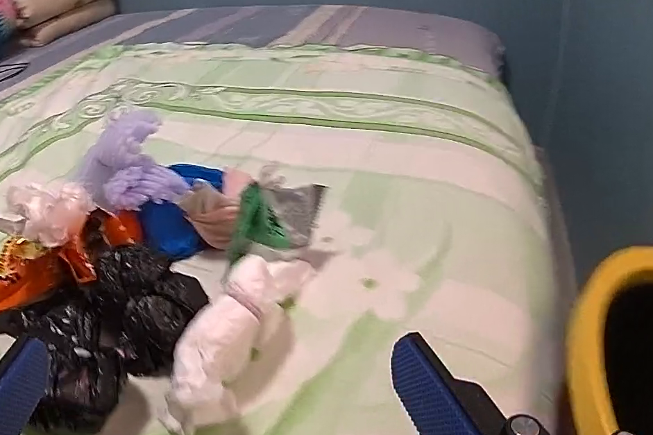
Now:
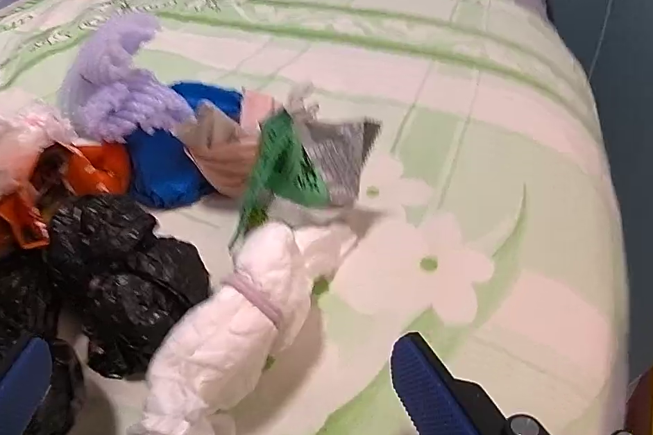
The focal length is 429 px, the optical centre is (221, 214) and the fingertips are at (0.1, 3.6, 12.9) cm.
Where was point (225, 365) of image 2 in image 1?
[225, 341]
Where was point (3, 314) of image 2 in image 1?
[58, 332]
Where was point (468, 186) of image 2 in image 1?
[402, 227]
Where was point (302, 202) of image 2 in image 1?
[271, 245]
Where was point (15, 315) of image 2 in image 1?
[68, 332]
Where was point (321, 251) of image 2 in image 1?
[287, 277]
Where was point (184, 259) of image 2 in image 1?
[191, 287]
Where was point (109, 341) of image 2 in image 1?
[141, 346]
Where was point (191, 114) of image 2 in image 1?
[189, 189]
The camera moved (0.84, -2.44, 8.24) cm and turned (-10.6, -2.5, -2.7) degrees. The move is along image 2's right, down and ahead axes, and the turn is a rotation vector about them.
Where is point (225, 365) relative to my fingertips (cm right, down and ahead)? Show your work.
Same point in image 1: (225, 341)
Lens distortion: small
Without the rotation = (225, 341) rotated by (10.6, 2.5, 2.7) degrees = (239, 259)
Disparity in y = 259 - 365 = -106 px
Pixels from centre = 259 - 214 = 45 px
Depth = (focal length × move down - pixels from centre × move ahead) / disparity = (429 × (-2.44) - 45 × 8.24) / (-106) = (-1046.76 - 370.8) / (-106) = -1417.56 / (-106) = 13.4 cm
Right of the camera ≈ 0.1 cm
Down from the camera ≈ 4.9 cm
From the fingertips = (right, down, depth) - fingertips = (0.1, 4.9, 13.4) - (0.1, 3.6, 12.9) = (0.0, 1.3, 0.5) cm
Is that point where the fingertips would close? maybe
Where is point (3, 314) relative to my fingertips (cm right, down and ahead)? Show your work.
Same point in image 1: (58, 332)
Lens distortion: too large to triangulate
Depth by eye ≈ 17.4 cm
Right of the camera ≈ -9.9 cm
Down from the camera ≈ 4.6 cm
From the fingertips = (right, down, depth) - fingertips = (-9.9, 4.6, 17.4) - (0.1, 3.6, 12.9) = (-10.0, 1.0, 4.5) cm
Is that point where the fingertips would close? no
